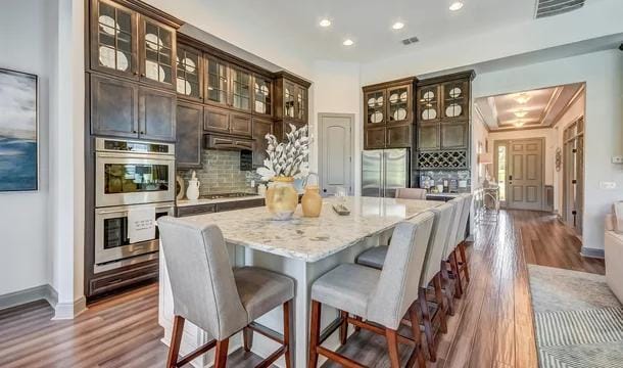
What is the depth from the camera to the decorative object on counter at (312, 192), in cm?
230.3
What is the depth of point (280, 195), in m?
2.027
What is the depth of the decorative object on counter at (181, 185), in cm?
401.6
